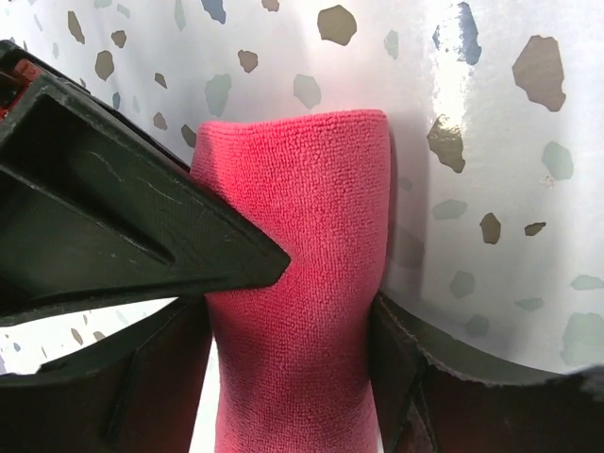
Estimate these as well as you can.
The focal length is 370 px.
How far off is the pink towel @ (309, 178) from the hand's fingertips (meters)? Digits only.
0.06
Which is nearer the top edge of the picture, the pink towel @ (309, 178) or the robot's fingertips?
the pink towel @ (309, 178)
